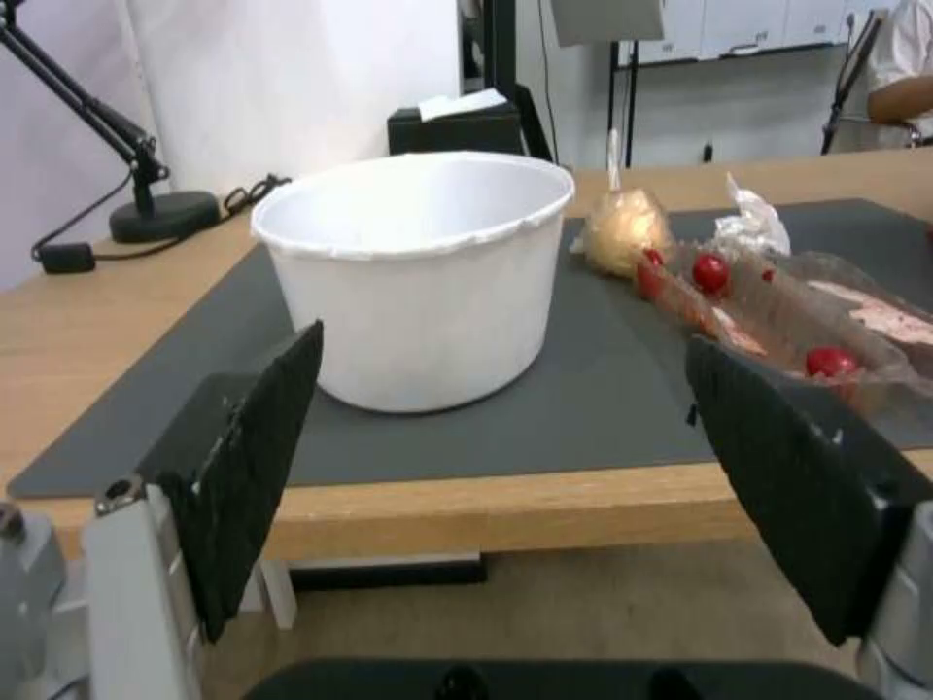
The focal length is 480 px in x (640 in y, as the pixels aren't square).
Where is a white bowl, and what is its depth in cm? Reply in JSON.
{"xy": [452, 314], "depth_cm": 29.0}
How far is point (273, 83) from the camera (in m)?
0.816
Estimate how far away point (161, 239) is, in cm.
65.9
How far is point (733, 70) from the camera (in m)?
2.915
